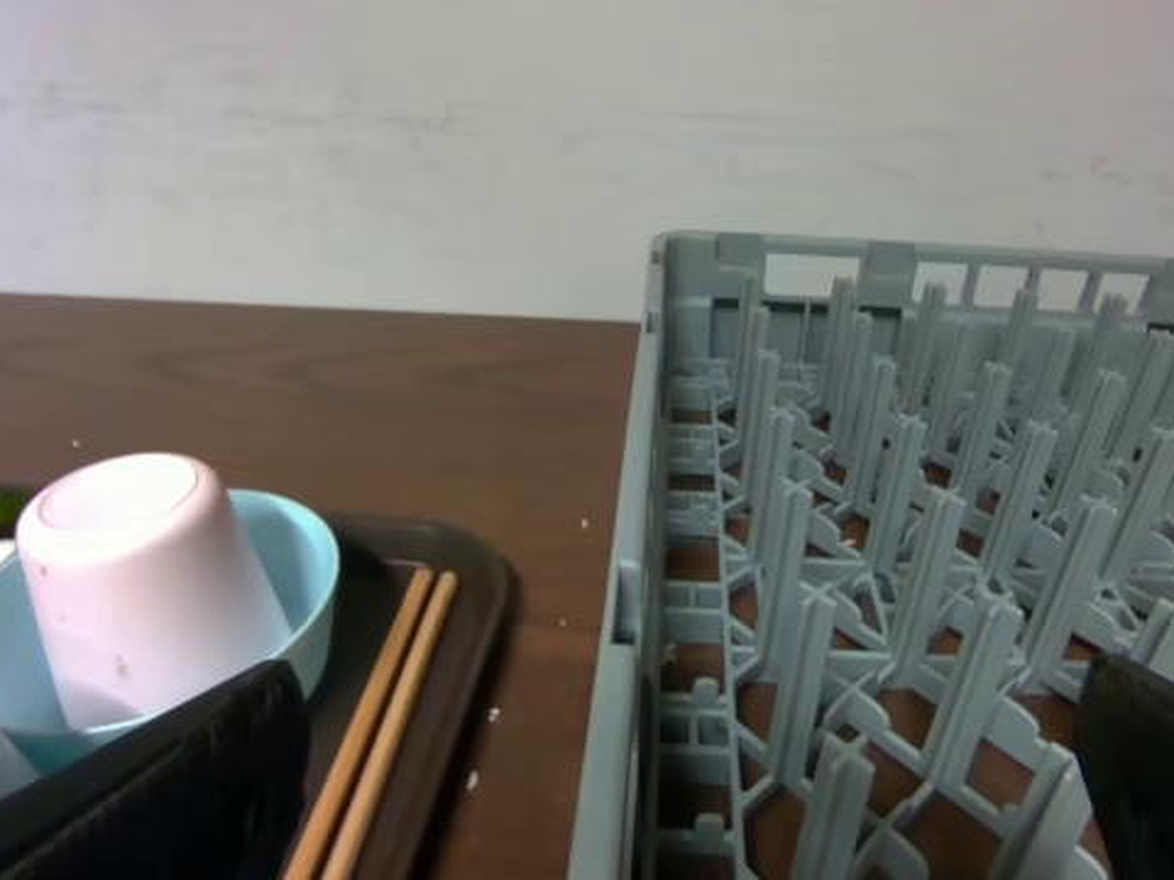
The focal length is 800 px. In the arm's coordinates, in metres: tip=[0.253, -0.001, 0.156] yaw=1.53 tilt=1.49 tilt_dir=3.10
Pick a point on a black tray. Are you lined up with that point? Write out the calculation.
Black tray: at (390, 546)
Spot straight below the gripper: below the picture
Offset right in the picture ≈ -0.128 m
Offset up in the picture ≈ 0.229 m
Picture right, in the arm's axes = (cos(yaw), sin(yaw)) = (cos(1.53), sin(1.53)) = (0.041, 0.999)
Picture up, in the arm's axes = (-sin(yaw), cos(yaw)) = (-0.999, 0.041)
Move = offset right × picture right + offset up × picture up = -0.128 × (0.041, 0.999) + 0.229 × (-0.999, 0.041) = (-0.234, -0.118) m
Goal = tip + move = (0.253, -0.001) + (-0.234, -0.118) = (0.019, -0.119) m
Distance to move = √((-0.234)² + (-0.118)²) = 0.262 m
Lined up (within 0.02 m)? 0.262 ≥ 0.02, so no
